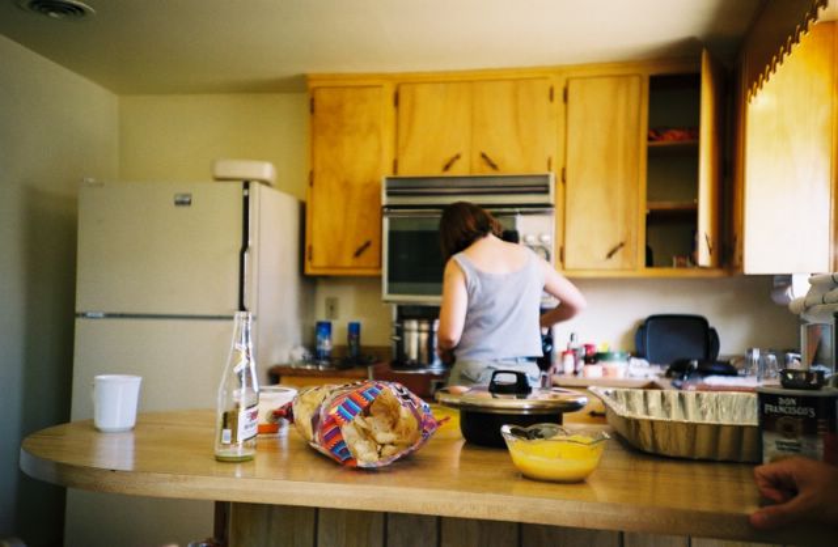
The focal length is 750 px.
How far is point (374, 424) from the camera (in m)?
1.23
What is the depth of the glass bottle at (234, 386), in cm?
127.1
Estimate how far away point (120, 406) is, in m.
1.54
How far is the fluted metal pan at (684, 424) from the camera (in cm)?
128.3
